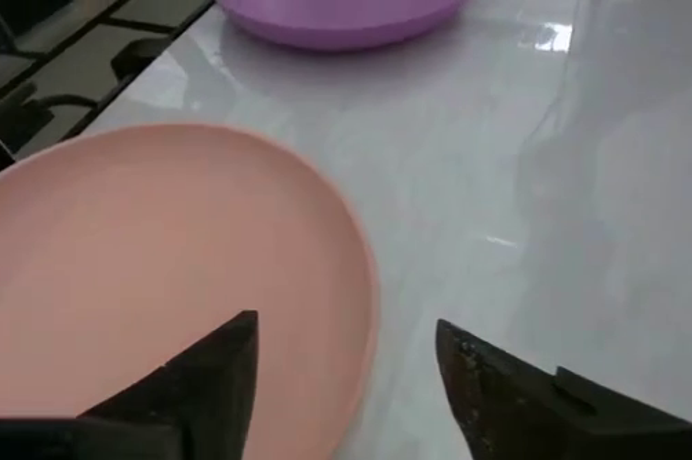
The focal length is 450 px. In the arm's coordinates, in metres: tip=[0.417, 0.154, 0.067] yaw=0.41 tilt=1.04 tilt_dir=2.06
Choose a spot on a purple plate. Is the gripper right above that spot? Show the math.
Purple plate: pixel (368, 26)
Spot straight below the gripper: (349, 402)
Gap right in the picture ≈ 0.027 m
Gap up in the picture ≈ 0.228 m
Picture right, in the arm's axes = (cos(yaw), sin(yaw)) = (cos(0.41), sin(0.41)) = (0.917, 0.399)
Picture up, in the arm's axes = (-sin(yaw), cos(yaw)) = (-0.399, 0.917)
Move = gap right * picture right + gap up * picture up = 0.027 * (0.917, 0.399) + 0.228 * (-0.399, 0.917) = (-0.066, 0.220) m
New position = tip + move = (0.417, 0.154) + (-0.066, 0.220) = (0.351, 0.374) m
Length of the move = sqrt((-0.066)^2 + 0.220^2) = 0.230 m
Lined up (within 0.02 m)? 0.230 >= 0.02, so no
